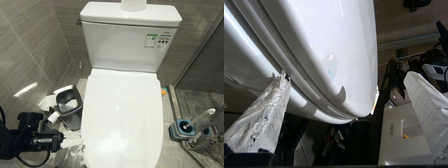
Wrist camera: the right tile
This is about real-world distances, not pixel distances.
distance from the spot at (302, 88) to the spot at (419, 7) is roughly 1.94 m
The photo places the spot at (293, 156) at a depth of 0.35 m.
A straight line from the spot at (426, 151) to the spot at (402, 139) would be 0.06 m long.
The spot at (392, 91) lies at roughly 0.54 m from the camera.
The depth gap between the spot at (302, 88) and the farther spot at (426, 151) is 0.17 m.
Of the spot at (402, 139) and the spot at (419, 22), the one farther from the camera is the spot at (419, 22).
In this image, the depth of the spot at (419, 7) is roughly 1.63 m.
